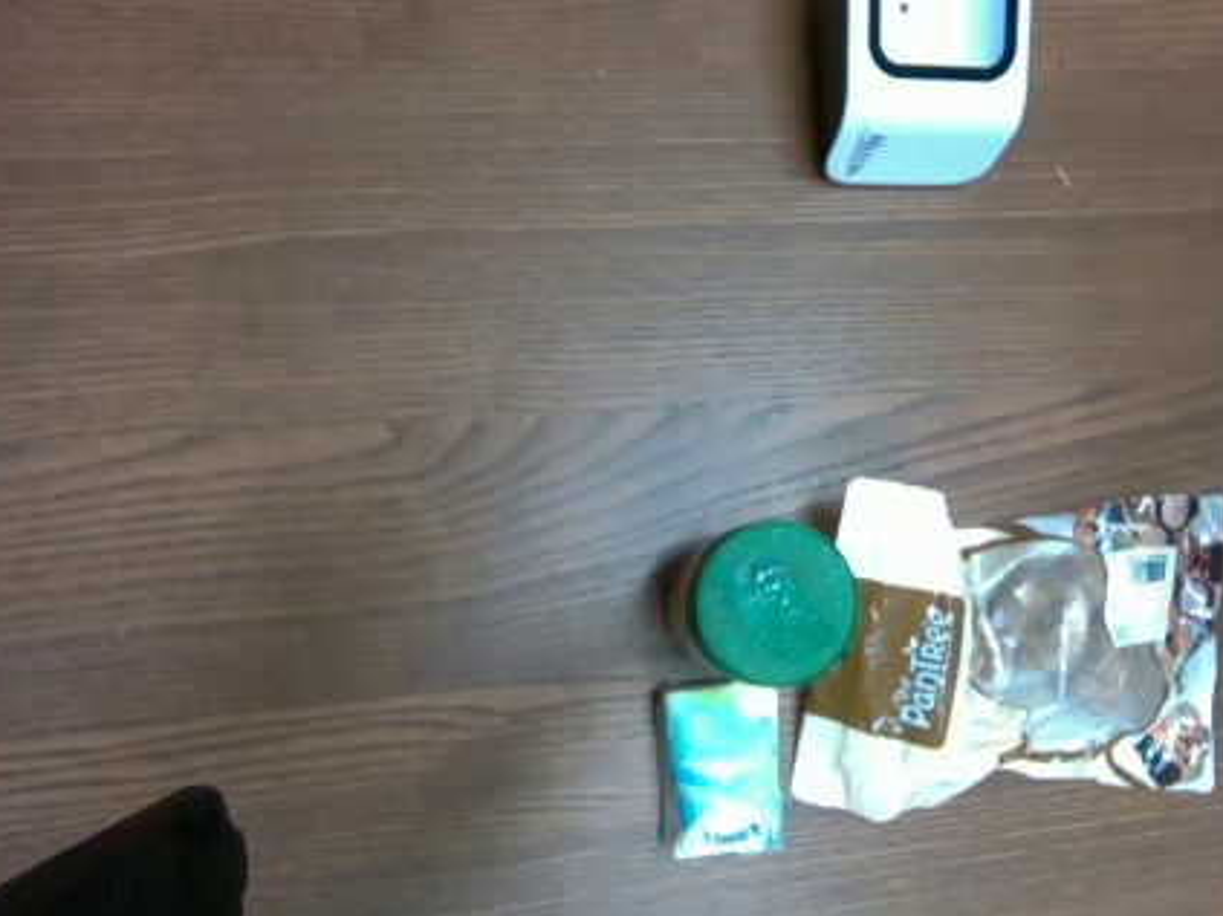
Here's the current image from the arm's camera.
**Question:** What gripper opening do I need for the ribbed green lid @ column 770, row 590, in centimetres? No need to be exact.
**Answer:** The ribbed green lid @ column 770, row 590: about 6 cm.

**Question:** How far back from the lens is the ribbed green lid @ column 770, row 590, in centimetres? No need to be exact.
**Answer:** Looks like 37 cm.

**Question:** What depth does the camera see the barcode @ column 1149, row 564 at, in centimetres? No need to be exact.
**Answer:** 49 cm.

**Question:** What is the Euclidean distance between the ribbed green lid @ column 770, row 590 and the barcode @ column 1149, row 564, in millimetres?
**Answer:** They're about 232 mm apart.

